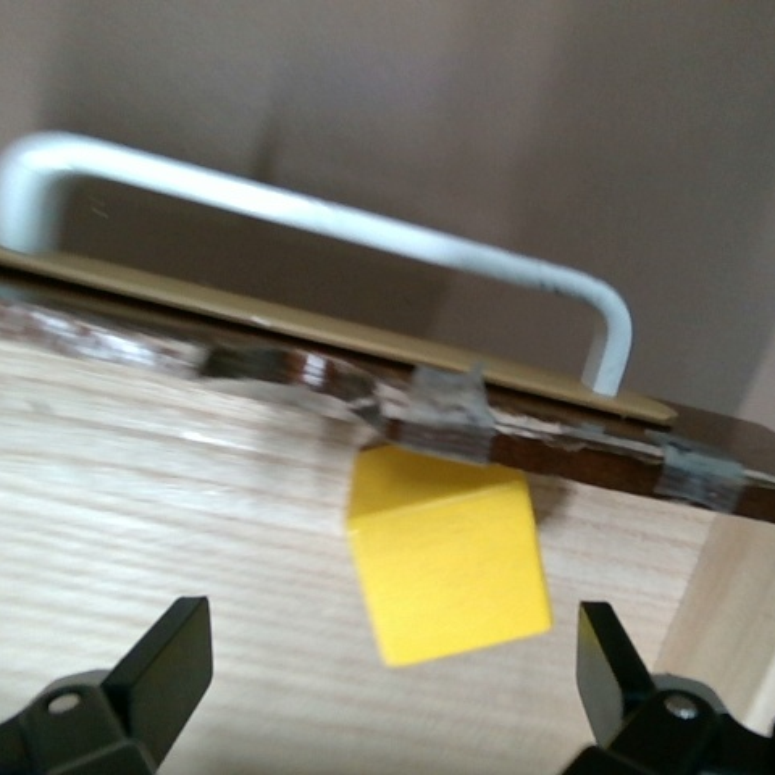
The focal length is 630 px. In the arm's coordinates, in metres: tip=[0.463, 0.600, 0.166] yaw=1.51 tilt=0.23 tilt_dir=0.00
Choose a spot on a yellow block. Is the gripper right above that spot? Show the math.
Yellow block: pixel (446, 557)
Going straight down, the gripper lands at: (403, 563)
Gap right in the image ≈ 0.013 m
Gap up in the image ≈ 0.002 m
Image right, in the arm's axes = (cos(yaw), sin(yaw)) = (cos(1.51), sin(1.51)) = (0.061, 0.998)
Image up, in the arm's axes = (-sin(yaw), cos(yaw)) = (-0.998, 0.061)
Move = gap right × image right + gap up × image up = 0.013 × (0.061, 0.998) + 0.002 × (-0.998, 0.061) = (-0.001, 0.013) m
Target = tip + move = (0.463, 0.600) + (-0.001, 0.013) = (0.462, 0.613) m
Length of the move = √((-0.001)² + 0.013²) = 0.013 m
Lined up (within 0.02 m)? 0.013 < 0.02, so yes
